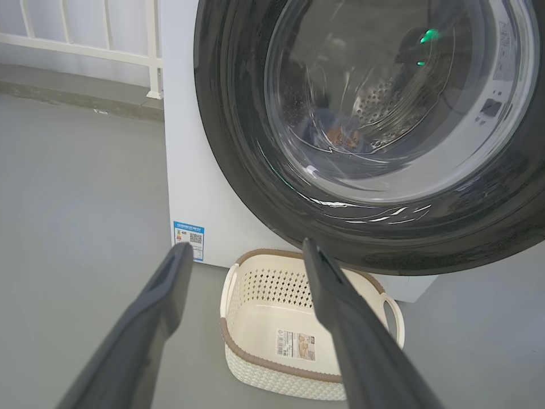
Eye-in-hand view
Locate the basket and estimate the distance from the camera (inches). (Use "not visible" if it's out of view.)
(x=257, y=318), 22 in

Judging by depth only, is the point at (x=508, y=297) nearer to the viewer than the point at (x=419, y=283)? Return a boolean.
False

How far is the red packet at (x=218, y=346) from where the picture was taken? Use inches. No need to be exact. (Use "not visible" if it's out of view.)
not visible

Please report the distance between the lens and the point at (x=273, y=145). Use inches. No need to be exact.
17 in from the camera.

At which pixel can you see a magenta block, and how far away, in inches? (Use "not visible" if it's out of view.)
not visible

